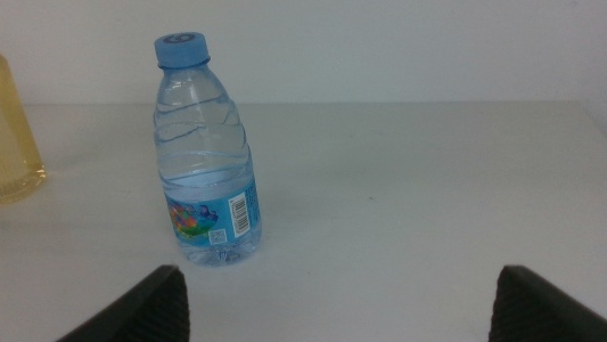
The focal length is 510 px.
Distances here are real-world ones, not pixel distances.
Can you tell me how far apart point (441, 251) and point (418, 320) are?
0.242 feet

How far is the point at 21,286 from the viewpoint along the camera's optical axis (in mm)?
386

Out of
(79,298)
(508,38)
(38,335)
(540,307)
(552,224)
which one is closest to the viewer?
(540,307)

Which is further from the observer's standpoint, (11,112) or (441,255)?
(11,112)

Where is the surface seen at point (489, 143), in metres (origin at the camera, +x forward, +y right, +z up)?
(0.529, 0.192, 0.029)

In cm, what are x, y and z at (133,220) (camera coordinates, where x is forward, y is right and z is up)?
(45.0, -14.6, -4.3)

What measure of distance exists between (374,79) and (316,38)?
0.09 meters

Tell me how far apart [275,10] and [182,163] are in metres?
0.32

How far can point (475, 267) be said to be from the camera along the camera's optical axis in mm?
369

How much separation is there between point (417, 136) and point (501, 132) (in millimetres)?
89

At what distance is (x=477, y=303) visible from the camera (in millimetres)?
339

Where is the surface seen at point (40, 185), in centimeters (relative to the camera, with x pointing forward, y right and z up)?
(51.3, -25.7, -1.4)

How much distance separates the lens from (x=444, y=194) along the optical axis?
0.45 m

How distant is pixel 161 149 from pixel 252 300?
0.393 ft

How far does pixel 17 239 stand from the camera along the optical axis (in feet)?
1.43

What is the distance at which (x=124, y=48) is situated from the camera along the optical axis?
0.65m

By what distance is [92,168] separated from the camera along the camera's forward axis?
0.54 m

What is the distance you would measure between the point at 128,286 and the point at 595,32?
538mm

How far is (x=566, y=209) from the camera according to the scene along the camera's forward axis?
0.42 m

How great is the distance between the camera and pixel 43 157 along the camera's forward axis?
56.5 centimetres

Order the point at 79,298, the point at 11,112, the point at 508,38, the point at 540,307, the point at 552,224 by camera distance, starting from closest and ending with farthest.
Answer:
the point at 540,307, the point at 79,298, the point at 552,224, the point at 11,112, the point at 508,38

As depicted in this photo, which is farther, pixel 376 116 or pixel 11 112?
pixel 376 116

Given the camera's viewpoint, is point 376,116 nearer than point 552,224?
No
